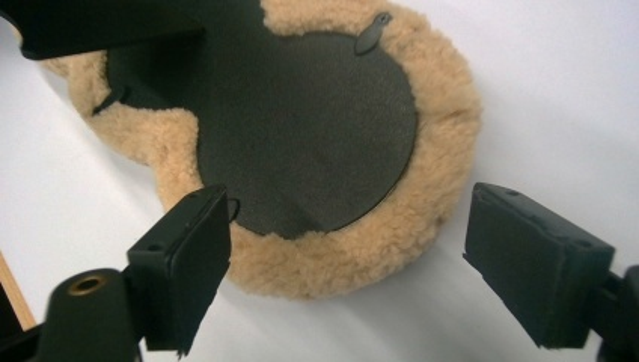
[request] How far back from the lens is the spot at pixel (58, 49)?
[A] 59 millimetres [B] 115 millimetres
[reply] [B]
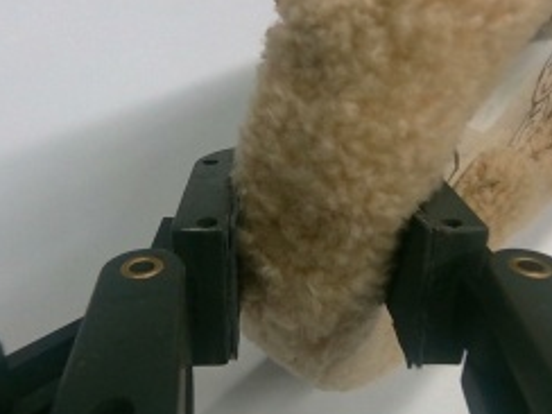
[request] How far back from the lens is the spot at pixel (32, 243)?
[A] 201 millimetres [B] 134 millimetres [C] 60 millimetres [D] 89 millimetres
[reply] [B]
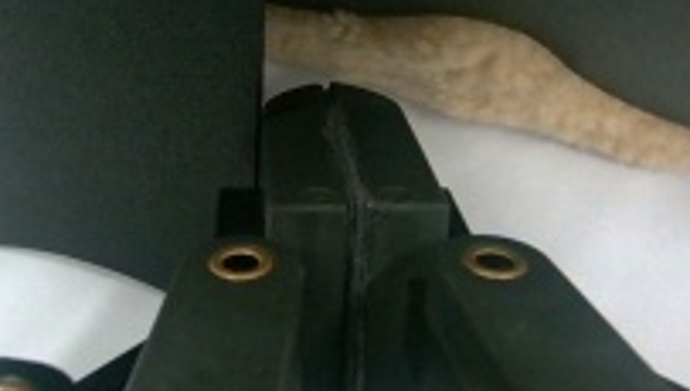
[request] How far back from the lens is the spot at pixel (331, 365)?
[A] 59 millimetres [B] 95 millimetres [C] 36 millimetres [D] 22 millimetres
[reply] [B]
